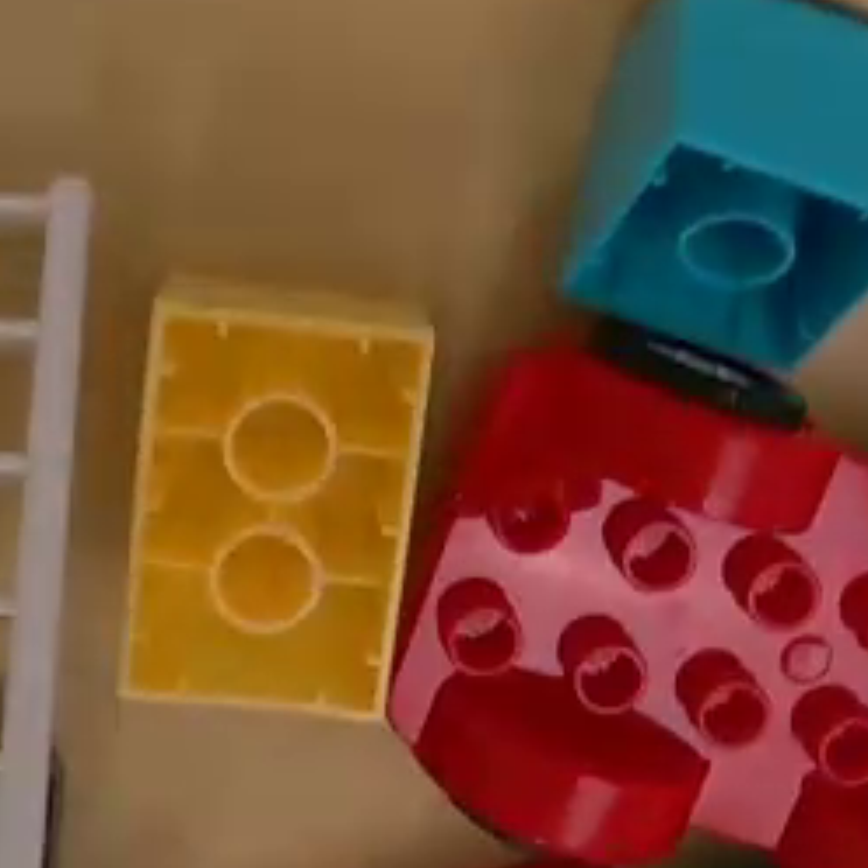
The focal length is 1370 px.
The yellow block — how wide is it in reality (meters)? Around 0.033 m.
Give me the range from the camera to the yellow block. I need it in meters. Around 0.164 m.
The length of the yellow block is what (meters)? Around 0.050 m.
